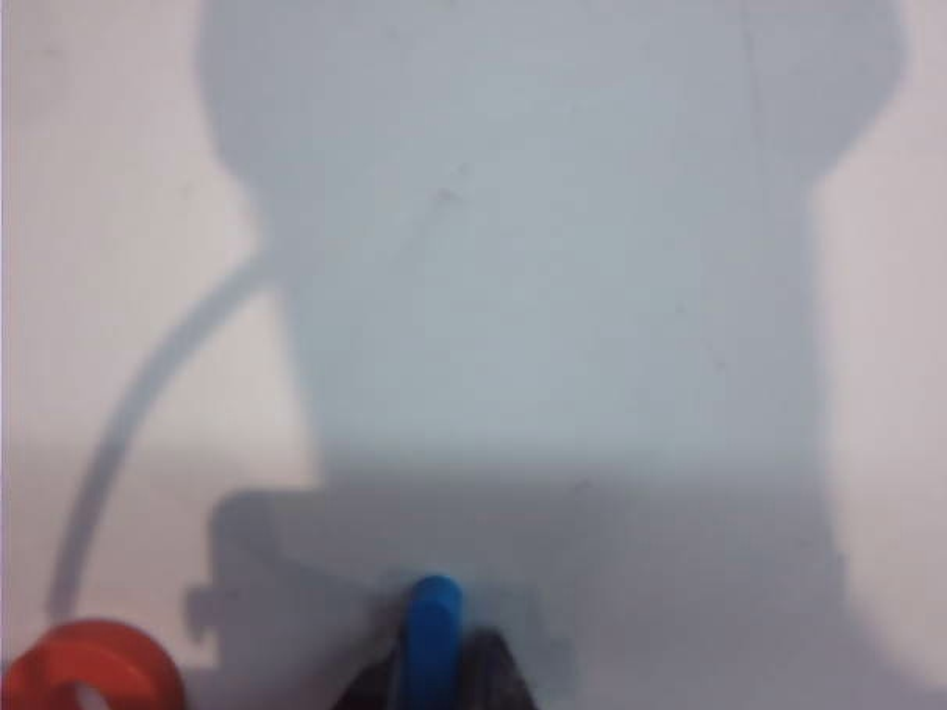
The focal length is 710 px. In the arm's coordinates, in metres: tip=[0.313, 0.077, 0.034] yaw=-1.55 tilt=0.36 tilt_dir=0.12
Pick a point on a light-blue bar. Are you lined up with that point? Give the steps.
Light-blue bar: at (433, 649)
Going straight down, the gripper lands at: (442, 649)
Offset right in the image ≈ 0.000 m
Offset up in the image ≈ 0.003 m
Image right, in the arm's axes = (cos(yaw), sin(yaw)) = (cos(-1.55), sin(-1.55)) = (0.021, -1.000)
Image up, in the arm's axes = (-sin(yaw), cos(yaw)) = (1.000, 0.021)
Move = offset right × image right + offset up × image up = 0.000 × (0.021, -1.000) + 0.003 × (1.000, 0.021) = (0.003, 0.000) m
Target = tip + move = (0.313, 0.077) + (0.003, 0.000) = (0.316, 0.077) m
Length of the move = √(0.003² + 0.000²) = 0.003 m
Lined up (within 0.02 m)? 0.003 < 0.02, so yes
